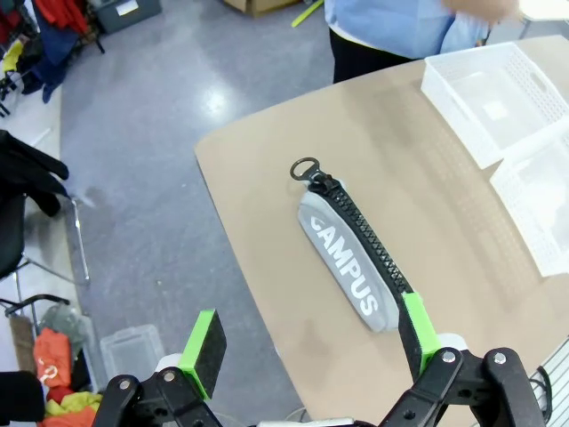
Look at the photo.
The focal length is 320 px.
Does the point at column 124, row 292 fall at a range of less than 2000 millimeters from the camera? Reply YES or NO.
YES
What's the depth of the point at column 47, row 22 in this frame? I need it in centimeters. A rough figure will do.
The depth is 145 centimeters.
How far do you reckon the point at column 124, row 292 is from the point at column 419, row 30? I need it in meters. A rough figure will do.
About 1.51 meters.
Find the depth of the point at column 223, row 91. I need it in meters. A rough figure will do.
It's 1.74 meters away.
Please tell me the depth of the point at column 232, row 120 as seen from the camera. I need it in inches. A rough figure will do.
Roughly 65 inches from the viewpoint.
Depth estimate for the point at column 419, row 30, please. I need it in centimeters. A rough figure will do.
57 centimeters.
